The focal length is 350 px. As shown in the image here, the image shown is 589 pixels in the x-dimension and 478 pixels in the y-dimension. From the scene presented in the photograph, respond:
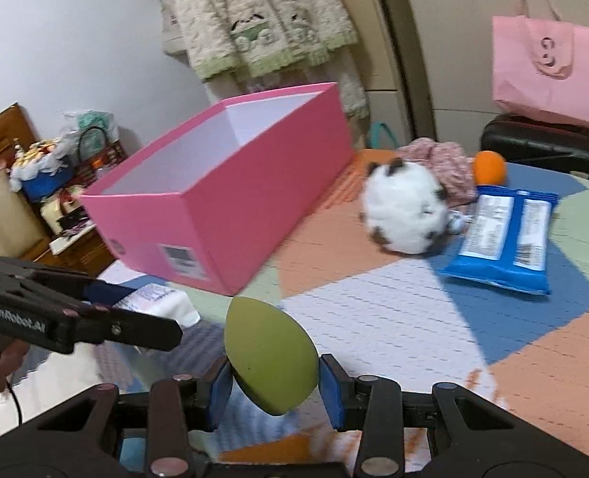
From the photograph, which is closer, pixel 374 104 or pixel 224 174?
pixel 224 174

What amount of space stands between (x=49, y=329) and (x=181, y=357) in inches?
5.45

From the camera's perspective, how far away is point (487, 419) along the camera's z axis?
0.226 feet

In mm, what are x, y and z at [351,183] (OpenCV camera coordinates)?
(69, -68, 426)

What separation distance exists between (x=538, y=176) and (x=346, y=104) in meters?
1.026

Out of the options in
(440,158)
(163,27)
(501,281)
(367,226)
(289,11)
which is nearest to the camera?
(501,281)

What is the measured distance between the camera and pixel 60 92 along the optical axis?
1117 millimetres

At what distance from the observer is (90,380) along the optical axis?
58.8cm

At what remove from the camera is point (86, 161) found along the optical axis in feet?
3.849

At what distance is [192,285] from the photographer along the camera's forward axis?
0.333m

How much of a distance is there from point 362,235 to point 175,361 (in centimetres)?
20.1

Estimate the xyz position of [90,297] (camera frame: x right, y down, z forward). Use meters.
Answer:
(-0.154, 0.040, 0.236)

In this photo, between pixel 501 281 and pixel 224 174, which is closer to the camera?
pixel 501 281

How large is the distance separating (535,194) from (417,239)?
0.428ft

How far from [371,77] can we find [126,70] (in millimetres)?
990

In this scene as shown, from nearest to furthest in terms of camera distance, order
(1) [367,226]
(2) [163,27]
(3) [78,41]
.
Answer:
(1) [367,226], (3) [78,41], (2) [163,27]

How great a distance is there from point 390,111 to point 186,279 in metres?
1.173

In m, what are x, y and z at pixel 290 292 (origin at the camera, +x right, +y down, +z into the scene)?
(-0.003, 0.045, 0.297)

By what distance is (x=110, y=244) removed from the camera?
0.386 m

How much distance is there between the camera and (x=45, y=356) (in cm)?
68.7

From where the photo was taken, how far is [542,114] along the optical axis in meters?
0.685

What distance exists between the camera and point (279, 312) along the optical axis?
139mm

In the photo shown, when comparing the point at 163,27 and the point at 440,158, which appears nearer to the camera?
the point at 440,158
